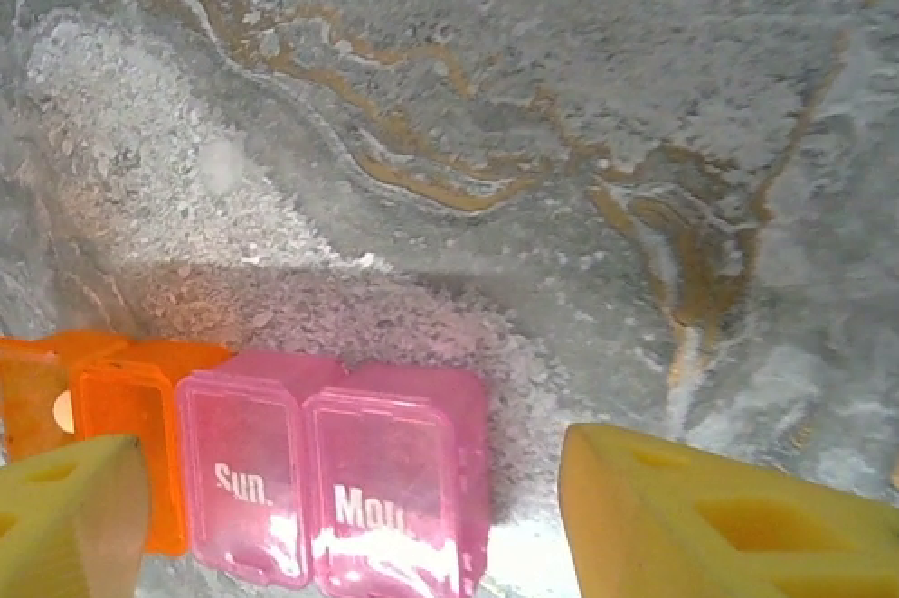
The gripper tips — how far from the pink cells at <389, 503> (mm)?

29

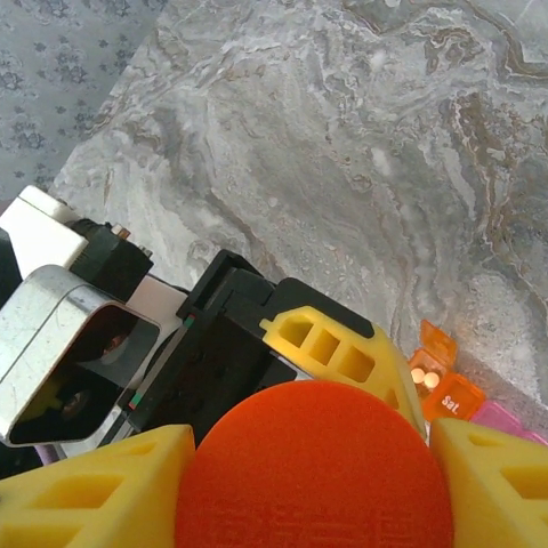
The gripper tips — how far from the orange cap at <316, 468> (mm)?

14

